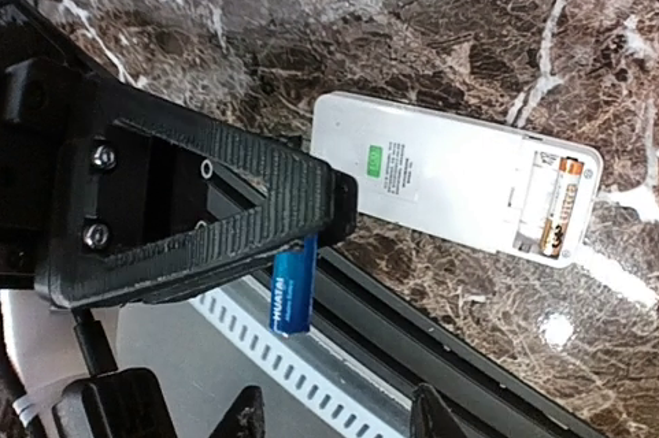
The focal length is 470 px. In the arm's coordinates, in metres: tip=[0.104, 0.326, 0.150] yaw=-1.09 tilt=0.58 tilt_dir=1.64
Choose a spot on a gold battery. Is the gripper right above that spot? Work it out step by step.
Gold battery: at (569, 167)
Going straight down, the gripper lands at: (484, 231)
Offset right in the picture ≈ 0.034 m
Offset up in the picture ≈ 0.032 m
Picture right, in the arm's axes = (cos(yaw), sin(yaw)) = (cos(-1.09), sin(-1.09)) = (0.462, -0.887)
Picture up, in the arm's axes = (-sin(yaw), cos(yaw)) = (0.887, 0.462)
Move = offset right × picture right + offset up × picture up = 0.034 × (0.462, -0.887) + 0.032 × (0.887, 0.462) = (0.044, -0.015) m
New position = tip + move = (0.104, 0.326) + (0.044, -0.015) = (0.148, 0.311) m
Length of the move = √(0.044² + (-0.015)²) = 0.046 m
Lined up (within 0.02 m)? 0.046 ≥ 0.02, so no
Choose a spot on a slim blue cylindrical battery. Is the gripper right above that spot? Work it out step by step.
Slim blue cylindrical battery: at (295, 268)
Going straight down, the gripper lands at: (484, 231)
Offset right in the picture ≈ -0.021 m
Offset up in the picture ≈ 0.023 m (as if seen from straight overhead; perspective puts the point's pixel below the landing spot)
Picture right, in the arm's axes = (cos(yaw), sin(yaw)) = (cos(-1.09), sin(-1.09)) = (0.462, -0.887)
Picture up, in the arm's axes = (-sin(yaw), cos(yaw)) = (0.887, 0.462)
Move = offset right × picture right + offset up × picture up = -0.021 × (0.462, -0.887) + 0.023 × (0.887, 0.462) = (0.011, 0.029) m
New position = tip + move = (0.104, 0.326) + (0.011, 0.029) = (0.115, 0.355) m
Length of the move = √(0.011² + 0.029²) = 0.031 m
Lined up (within 0.02 m)? 0.031 ≥ 0.02, so no
